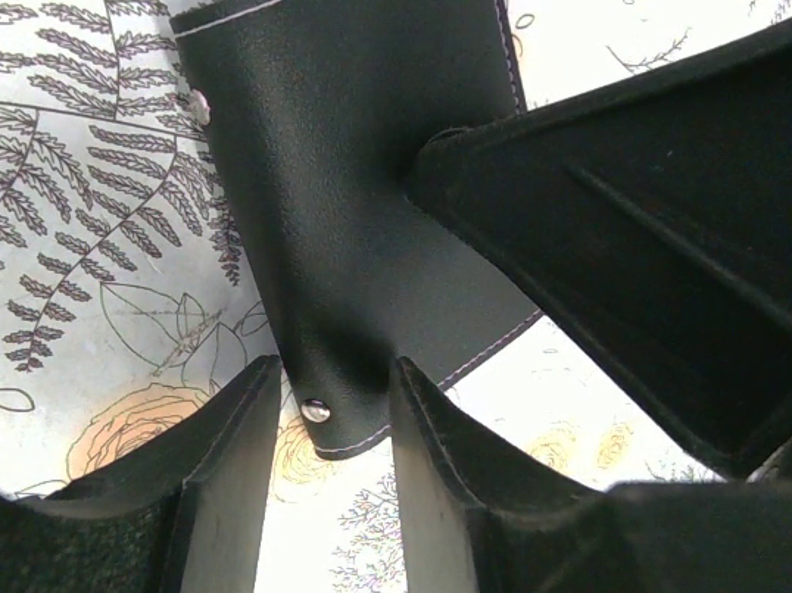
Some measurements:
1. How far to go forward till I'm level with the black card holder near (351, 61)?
About 3.5 centimeters, forward only.
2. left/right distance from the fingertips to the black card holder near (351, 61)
It comes to 0.4 centimeters right.
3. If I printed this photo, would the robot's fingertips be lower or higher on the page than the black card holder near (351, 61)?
In the photo, the robot's fingertips appear lower than the black card holder near (351, 61).
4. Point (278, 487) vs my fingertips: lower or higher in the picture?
In the picture, point (278, 487) appears lower than the fingertips.
